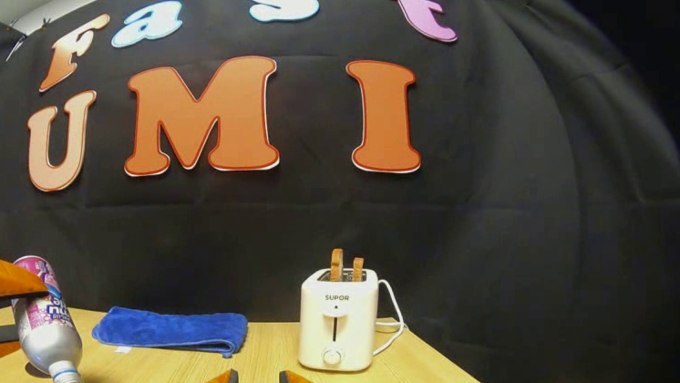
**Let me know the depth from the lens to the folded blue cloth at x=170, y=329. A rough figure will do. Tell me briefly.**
Looks like 45 centimetres.

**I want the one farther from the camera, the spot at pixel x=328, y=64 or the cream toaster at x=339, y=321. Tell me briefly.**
The spot at pixel x=328, y=64 sits farther back.

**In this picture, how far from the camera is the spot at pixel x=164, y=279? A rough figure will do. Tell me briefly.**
Looks like 54 centimetres.

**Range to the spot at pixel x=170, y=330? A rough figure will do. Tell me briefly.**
It's about 44 centimetres away.

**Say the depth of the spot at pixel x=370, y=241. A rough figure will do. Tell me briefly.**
62 centimetres from the camera.

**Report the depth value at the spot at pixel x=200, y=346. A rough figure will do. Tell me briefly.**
42 centimetres from the camera.

